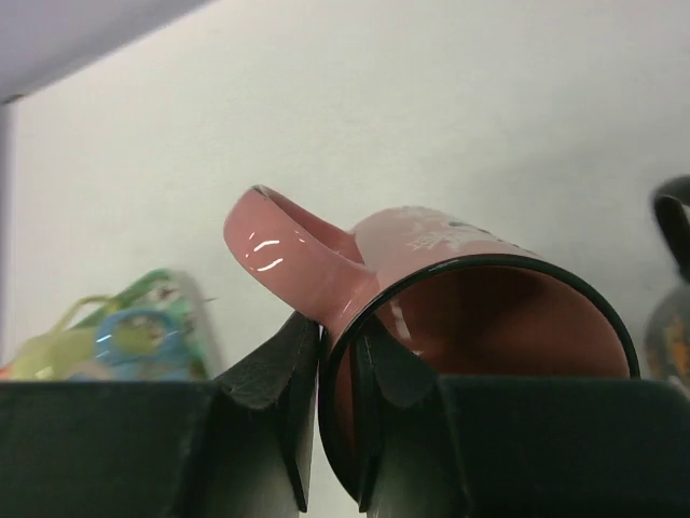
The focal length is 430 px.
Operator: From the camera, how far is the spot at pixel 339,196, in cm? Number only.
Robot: 39.0
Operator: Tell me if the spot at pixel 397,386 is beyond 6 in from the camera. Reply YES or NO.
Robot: NO
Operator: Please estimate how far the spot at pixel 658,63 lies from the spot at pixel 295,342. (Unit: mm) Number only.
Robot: 340
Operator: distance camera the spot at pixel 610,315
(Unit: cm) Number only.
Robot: 10.9
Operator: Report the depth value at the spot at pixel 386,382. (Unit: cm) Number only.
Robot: 7.8
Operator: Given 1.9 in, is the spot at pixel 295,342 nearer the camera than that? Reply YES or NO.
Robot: NO
